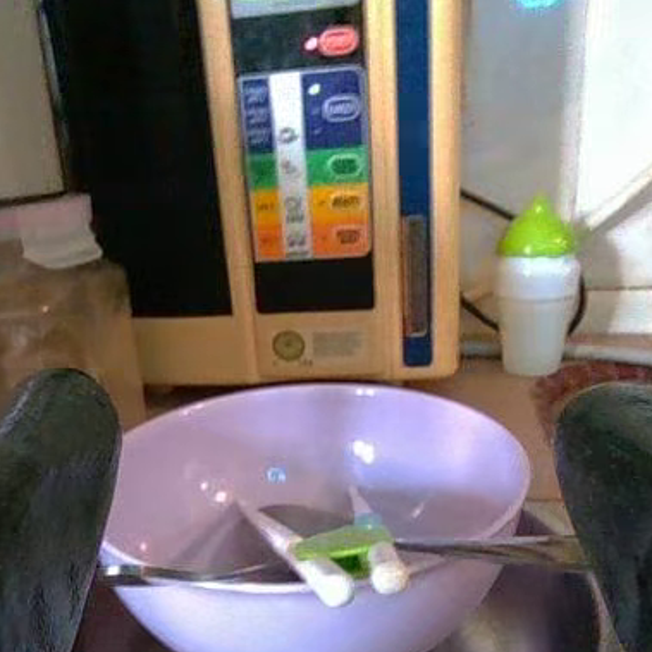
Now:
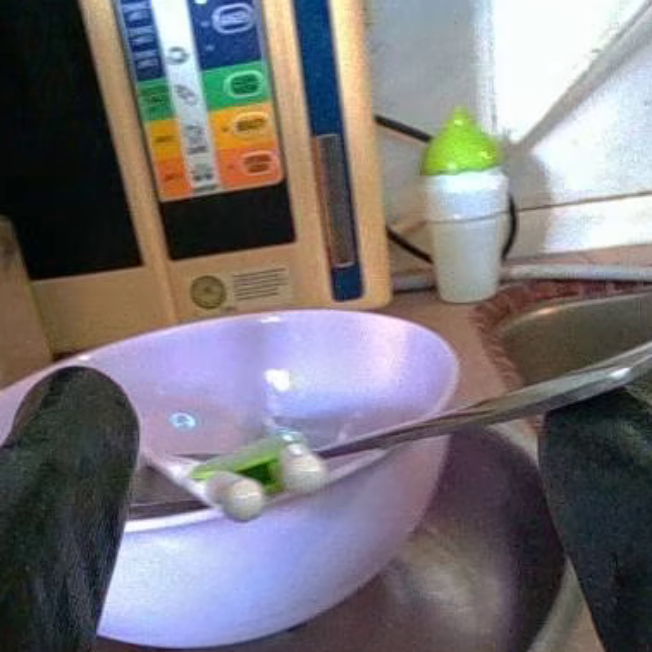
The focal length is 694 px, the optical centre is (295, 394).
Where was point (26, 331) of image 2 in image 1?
[127, 368]
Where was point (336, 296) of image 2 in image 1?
[407, 362]
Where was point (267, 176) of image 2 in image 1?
[355, 248]
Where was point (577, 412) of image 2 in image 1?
on the gripper
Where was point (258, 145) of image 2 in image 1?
[351, 220]
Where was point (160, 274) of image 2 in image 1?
[247, 325]
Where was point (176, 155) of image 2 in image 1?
[275, 222]
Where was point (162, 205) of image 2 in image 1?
[256, 265]
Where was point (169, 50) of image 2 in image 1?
[280, 131]
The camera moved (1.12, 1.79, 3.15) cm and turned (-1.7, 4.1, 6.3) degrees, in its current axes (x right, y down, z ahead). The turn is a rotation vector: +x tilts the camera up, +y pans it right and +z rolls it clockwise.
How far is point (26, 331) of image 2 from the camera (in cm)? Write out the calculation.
In image 1: (127, 368)
Lens distortion: small
Corrected for the turn = (127, 368) rotated by (1.7, -4.1, -6.3) degrees = (70, 368)
Shift in x = 70 − 26 = 44 px
Pixels from centre = 70 − 295 = -225 px
Depth = (focal length × move right − pixels from centre × move ahead) ÷ shift = (694 × 1.12 − (-225) × 3.15) ÷ 44 = (777.28 − (-708.75)) ÷ 44 = 1486.03 ÷ 44 = 33.8 cm
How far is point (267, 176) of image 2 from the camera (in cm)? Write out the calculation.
In image 1: (355, 248)
Lens distortion: small
Corrected for the turn = (355, 248) rotated by (1.7, -4.1, -6.3) degrees = (288, 224)
Shift in y = 224 − 176 = 48 px
Pixels from centre = 224 − 394 = -170 px
Depth = (focal length × move down − pixels from centre × move ahead) ÷ shift = (694 × 1.79 − (-170) × 3.15) ÷ 48 = (1242.26 − (-535.5)) ÷ 48 = 1777.76 ÷ 48 = 37.0 cm
